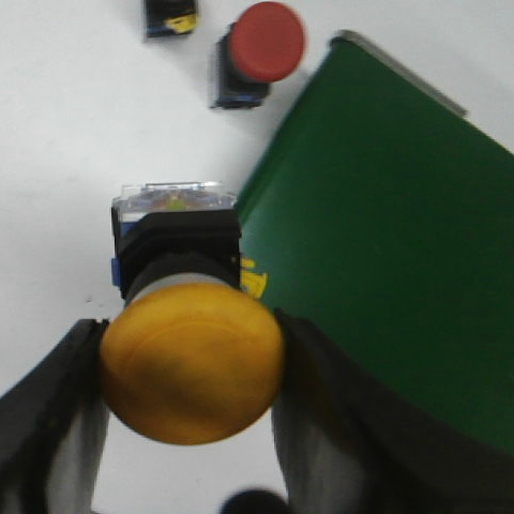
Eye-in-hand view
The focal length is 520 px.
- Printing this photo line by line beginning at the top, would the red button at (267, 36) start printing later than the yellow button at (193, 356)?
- No
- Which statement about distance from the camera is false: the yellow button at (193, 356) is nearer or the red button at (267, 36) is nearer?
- The red button is nearer
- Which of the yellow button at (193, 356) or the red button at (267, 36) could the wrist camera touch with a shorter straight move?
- The yellow button
